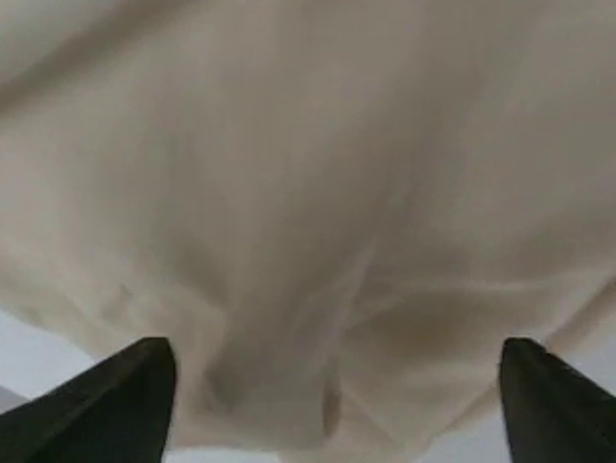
pixel 577,298 camera depth: 15.8 centimeters
range to pixel 365,272: 16.5 centimeters
pixel 557,342 or pixel 242,24 nearer camera: pixel 242,24
